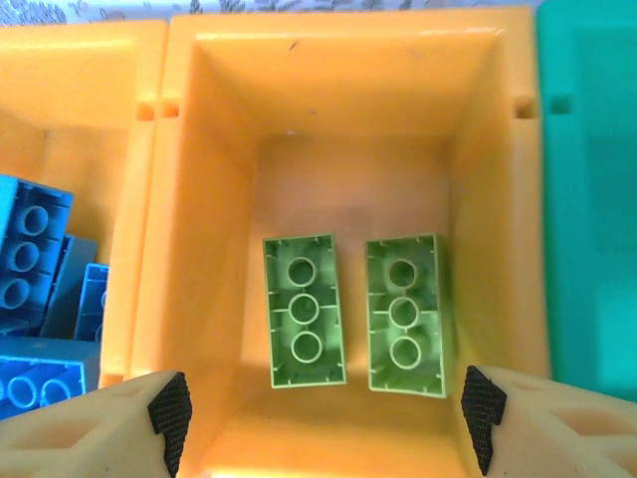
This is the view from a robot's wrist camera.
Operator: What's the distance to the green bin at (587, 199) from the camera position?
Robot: Approximately 4.3 inches.
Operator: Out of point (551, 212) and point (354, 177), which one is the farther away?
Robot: Point (354, 177).
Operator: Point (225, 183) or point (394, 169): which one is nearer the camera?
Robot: Point (225, 183).
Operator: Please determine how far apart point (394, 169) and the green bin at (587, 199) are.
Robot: Approximately 3.8 inches.
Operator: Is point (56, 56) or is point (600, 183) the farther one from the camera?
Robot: Point (600, 183).
